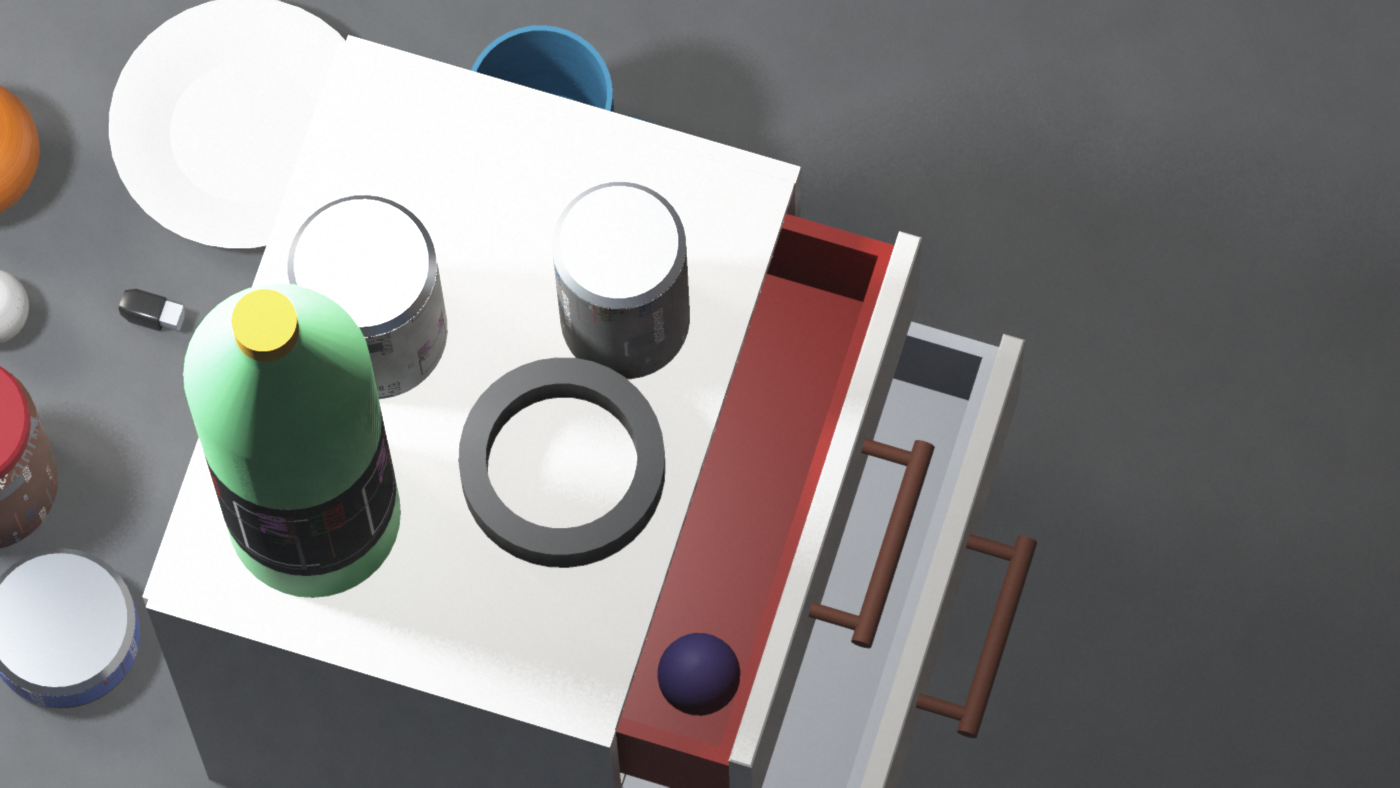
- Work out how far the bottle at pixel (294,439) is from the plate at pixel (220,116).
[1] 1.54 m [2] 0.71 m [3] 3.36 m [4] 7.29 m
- 2
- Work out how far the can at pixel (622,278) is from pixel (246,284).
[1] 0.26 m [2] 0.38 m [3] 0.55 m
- 3
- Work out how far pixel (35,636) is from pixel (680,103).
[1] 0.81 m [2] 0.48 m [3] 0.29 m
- 2
